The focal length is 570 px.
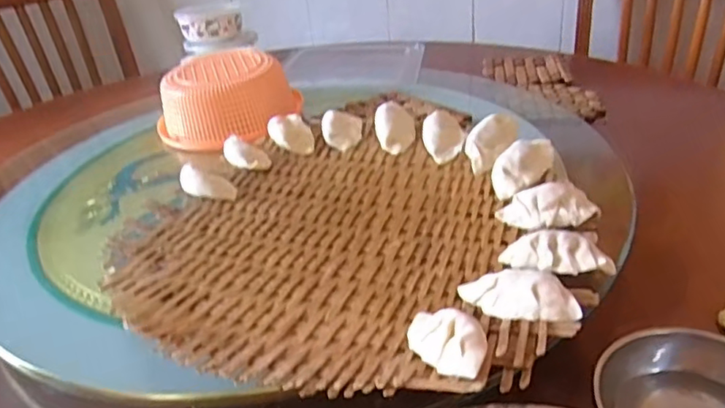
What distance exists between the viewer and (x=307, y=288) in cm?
40.1

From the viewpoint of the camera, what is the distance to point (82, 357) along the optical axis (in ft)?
1.295

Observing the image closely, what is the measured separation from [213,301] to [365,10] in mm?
1171

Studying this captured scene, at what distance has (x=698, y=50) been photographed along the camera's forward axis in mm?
1194

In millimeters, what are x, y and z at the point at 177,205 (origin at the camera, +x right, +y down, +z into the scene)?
(-167, 1, 527)

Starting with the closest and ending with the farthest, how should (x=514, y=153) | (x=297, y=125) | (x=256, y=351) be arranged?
(x=256, y=351), (x=514, y=153), (x=297, y=125)

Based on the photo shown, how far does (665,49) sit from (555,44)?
238 mm

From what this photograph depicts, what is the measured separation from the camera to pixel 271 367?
1.036 feet

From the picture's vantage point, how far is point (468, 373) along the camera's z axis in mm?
283

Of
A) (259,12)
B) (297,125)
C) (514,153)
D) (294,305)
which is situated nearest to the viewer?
(294,305)

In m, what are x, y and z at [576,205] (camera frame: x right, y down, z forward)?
(0.170, 0.001, 0.444)

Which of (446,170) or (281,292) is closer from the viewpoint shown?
(281,292)

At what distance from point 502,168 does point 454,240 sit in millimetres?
94

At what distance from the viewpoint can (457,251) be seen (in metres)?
0.432

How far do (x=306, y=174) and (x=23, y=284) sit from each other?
0.828ft

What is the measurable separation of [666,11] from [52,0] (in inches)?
55.03

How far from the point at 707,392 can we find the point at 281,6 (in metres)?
1.367

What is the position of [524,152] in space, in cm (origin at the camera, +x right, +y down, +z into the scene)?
(14.2, -4.5, 49.3)

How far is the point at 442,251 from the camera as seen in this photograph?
435 mm

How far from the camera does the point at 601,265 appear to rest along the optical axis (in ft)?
1.249

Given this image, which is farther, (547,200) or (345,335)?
(547,200)

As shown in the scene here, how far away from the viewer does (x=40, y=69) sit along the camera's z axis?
1448mm

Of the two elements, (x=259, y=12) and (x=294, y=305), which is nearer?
(x=294, y=305)
